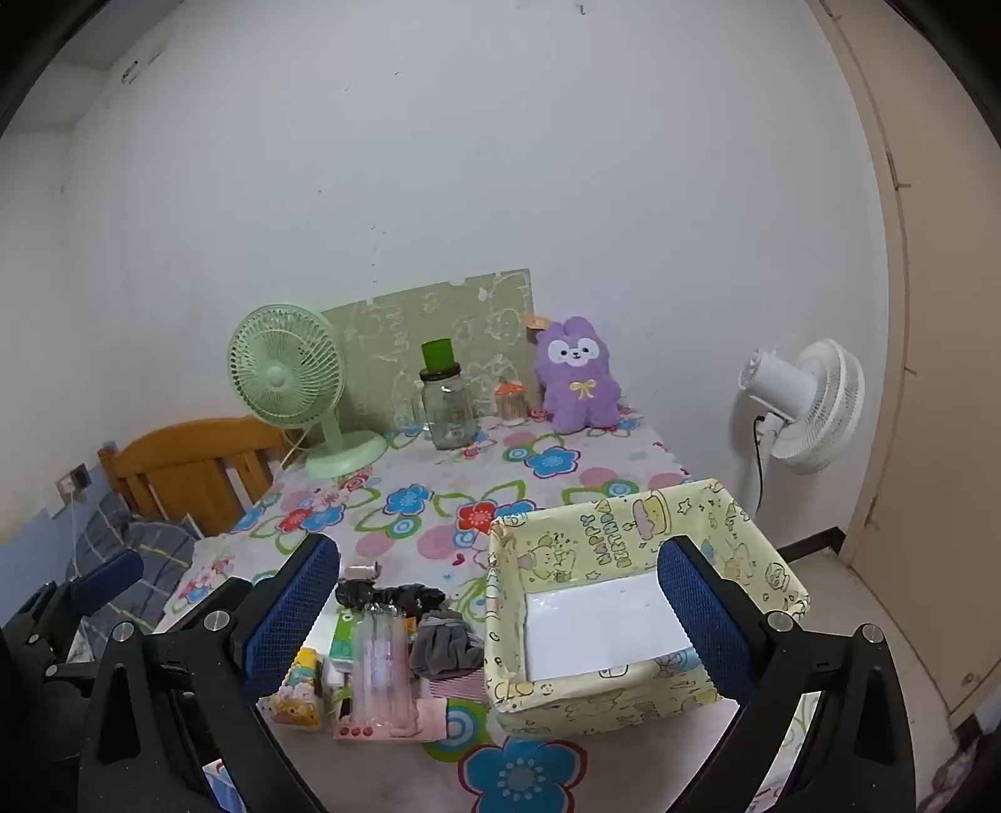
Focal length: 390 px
<question>Which vertical edge of the picture, right or left, is furthest from the green desk fan at x=283, y=359?
Options: left | right</question>
<answer>right</answer>
<question>If you packed items into a bag while scanning the picture left to right, would the purple plush bunny at x=571, y=357 go in after the green desk fan at x=283, y=359?
Options: yes | no</question>
<answer>yes</answer>
